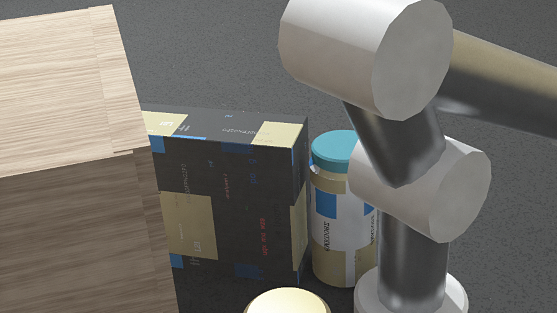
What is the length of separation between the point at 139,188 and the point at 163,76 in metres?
0.880

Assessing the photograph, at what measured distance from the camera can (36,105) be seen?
1.198ft

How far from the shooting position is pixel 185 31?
4.495 ft

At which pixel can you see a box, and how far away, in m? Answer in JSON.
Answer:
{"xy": [233, 190], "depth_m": 0.656}

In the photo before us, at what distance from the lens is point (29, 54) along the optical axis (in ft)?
1.414

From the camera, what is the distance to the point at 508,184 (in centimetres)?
83.7

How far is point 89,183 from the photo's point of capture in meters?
0.316

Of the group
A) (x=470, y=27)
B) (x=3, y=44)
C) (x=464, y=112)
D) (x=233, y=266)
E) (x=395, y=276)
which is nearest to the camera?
(x=3, y=44)

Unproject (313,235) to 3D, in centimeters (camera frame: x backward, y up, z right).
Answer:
(-67.8, -7.9, 3.5)

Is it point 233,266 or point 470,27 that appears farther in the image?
point 470,27

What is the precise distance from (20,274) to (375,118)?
0.827 ft

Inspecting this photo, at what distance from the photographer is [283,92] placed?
109.8cm

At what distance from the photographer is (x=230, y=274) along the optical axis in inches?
28.14

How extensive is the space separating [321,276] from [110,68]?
36.6 centimetres

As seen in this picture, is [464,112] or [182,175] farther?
[182,175]

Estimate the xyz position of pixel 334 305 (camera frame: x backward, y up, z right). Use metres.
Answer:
(-0.670, -0.148, 0.055)

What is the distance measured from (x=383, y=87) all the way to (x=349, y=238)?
265 mm

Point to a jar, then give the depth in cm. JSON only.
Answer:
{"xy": [339, 214], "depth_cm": 63.8}

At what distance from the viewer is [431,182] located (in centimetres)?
50.9
